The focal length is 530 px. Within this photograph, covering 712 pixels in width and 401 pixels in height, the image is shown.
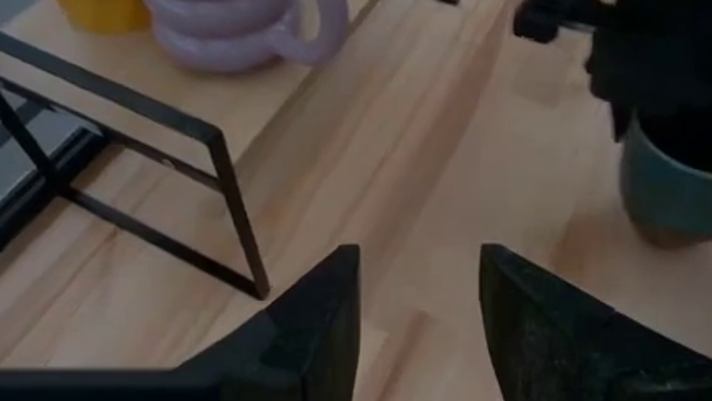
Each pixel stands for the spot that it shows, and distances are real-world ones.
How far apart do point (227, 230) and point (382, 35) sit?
0.268m

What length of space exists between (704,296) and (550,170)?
0.500ft

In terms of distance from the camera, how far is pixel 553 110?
0.495m

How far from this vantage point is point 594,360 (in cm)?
6.2

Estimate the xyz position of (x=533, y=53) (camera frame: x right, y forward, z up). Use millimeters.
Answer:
(185, 539, 153)

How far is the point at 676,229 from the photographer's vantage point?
1.168 ft

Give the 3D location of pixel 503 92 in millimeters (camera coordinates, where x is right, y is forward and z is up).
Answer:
(144, 509, 105)

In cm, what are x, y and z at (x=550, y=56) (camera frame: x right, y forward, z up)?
(20.1, 53.6, 14.9)

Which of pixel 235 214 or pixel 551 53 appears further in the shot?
pixel 551 53

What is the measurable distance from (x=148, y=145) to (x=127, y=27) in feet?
0.319

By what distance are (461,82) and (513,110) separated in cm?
5.9

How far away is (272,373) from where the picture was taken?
0.059 m

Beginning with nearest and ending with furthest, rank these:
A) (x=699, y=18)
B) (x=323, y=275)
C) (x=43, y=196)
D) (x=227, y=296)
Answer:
1. (x=323, y=275)
2. (x=699, y=18)
3. (x=227, y=296)
4. (x=43, y=196)

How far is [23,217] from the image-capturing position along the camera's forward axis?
43.0 centimetres

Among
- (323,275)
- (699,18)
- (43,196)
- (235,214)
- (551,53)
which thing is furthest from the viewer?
(551,53)

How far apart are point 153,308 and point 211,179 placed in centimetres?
16.1

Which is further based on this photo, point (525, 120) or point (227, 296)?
point (525, 120)

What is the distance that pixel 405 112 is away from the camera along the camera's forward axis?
1.625 feet

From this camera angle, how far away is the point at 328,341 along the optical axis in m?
0.071

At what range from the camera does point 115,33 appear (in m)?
0.338

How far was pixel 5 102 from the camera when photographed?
367 millimetres

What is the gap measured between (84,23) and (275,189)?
0.607 feet

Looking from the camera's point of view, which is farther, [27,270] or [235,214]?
[27,270]
